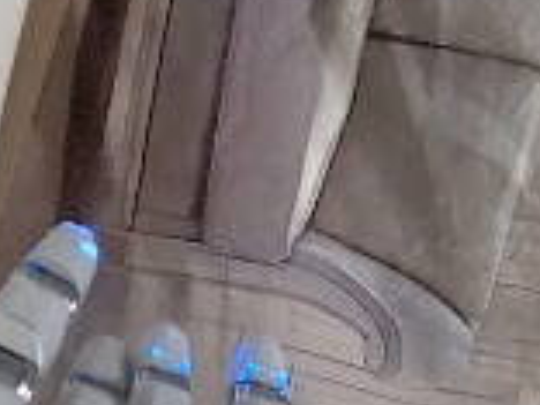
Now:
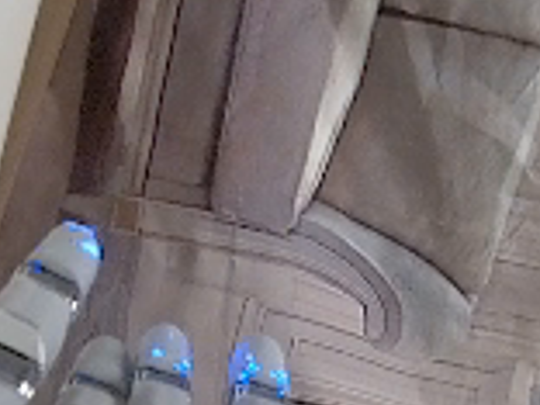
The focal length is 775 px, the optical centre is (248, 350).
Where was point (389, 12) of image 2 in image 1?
[378, 36]
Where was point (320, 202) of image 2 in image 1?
[314, 231]
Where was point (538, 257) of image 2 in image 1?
[539, 280]
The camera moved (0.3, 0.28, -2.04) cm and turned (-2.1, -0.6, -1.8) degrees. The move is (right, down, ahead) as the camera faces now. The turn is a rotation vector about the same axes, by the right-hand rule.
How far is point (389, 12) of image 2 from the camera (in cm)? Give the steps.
Match in image 1: (378, 36)
Lens distortion: small, but non-square pixels can throw off triangulation
Estimated depth ≈ 61.1 cm
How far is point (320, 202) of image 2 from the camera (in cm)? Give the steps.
Match in image 1: (314, 231)
Lens distortion: small, but non-square pixels can throw off triangulation
Estimated depth ≈ 62.3 cm
